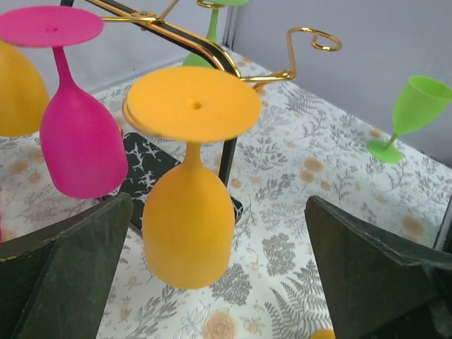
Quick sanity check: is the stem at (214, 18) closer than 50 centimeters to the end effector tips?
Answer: Yes
